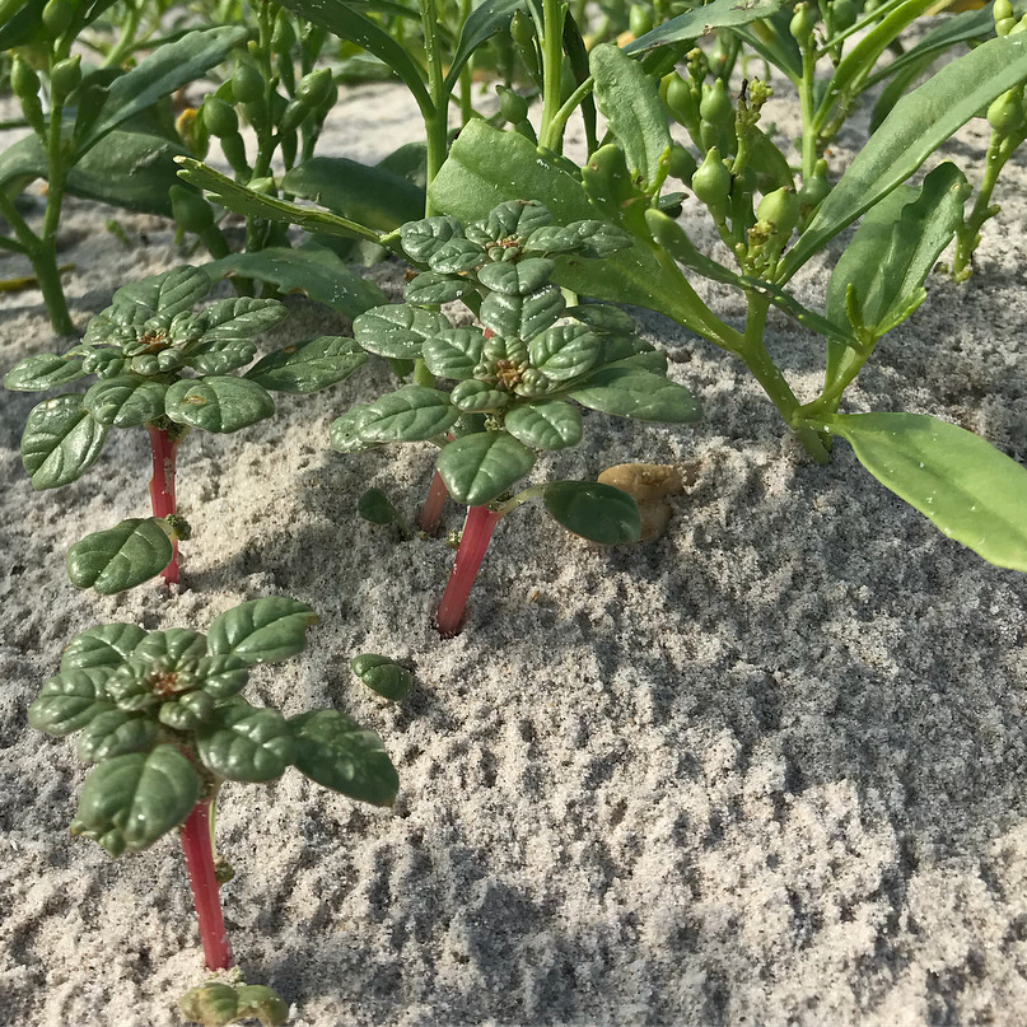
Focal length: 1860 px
Depth comparison of the rosette of leaves located at (195, 734) and the green leaf located at (922, 131): the farther is the green leaf.
The camera sees the young plant located at (509, 374) at a depth of 28.0 centimeters.
Measured from the camera, the pink stem located at (205, 887) is 25.6 centimeters away.
The camera is separated from the spot at pixel (941, 639) by 30.3 centimeters.
The distance between the lens and the spot at pixel (15, 532) is 34.6 centimeters.
